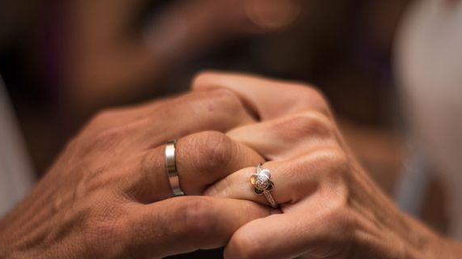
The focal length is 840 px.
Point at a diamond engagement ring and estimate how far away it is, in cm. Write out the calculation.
Position in the image: (263, 184)
Opposite edges: (256, 167), (272, 207)
Apparent span = √((272 − 256)² + (207 − 167)²) = 43 px
Physical span ≈ 1.7 cm
Distance = focal length × physical span / apparent span = 840 × 1.7 / 43 = 33.2 cm
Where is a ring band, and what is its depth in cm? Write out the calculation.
Position in the image: (173, 167)
Opposite edges: (168, 140), (177, 196)
Apparent span = √((177 − 168)² + (196 − 140)²) = 57 px
Physical span ≈ 2.1 cm
Distance = focal length × physical span / apparent span = 840 × 2.1 / 57 = 30.9 cm
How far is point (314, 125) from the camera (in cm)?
33.5
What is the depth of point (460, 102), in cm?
45.7
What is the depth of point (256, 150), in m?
0.339
